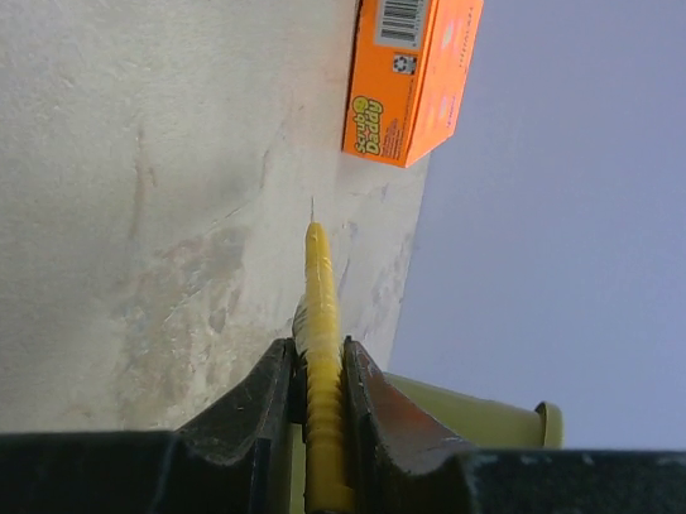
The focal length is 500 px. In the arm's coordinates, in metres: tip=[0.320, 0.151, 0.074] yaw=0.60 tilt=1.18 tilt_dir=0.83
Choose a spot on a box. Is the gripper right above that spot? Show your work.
Box: at (417, 23)
Where the gripper would land: (143, 293)
Offset right in the image ~ 0.185 m
Offset up in the image ~ 0.056 m
Image right, in the arm's axes = (cos(yaw), sin(yaw)) = (cos(0.60), sin(0.60)) = (0.825, 0.565)
Image up, in the arm's axes = (-sin(yaw), cos(yaw)) = (-0.565, 0.825)
Move = offset right * image right + offset up * image up = 0.185 * (0.825, 0.565) + 0.056 * (-0.565, 0.825) = (0.121, 0.151) m
Goal = tip + move = (0.320, 0.151) + (0.121, 0.151) = (0.441, 0.302) m
Distance to move = sqrt(0.121**2 + 0.151**2) = 0.193 m
Lined up (within 0.02 m)? 0.193 >= 0.02, so no
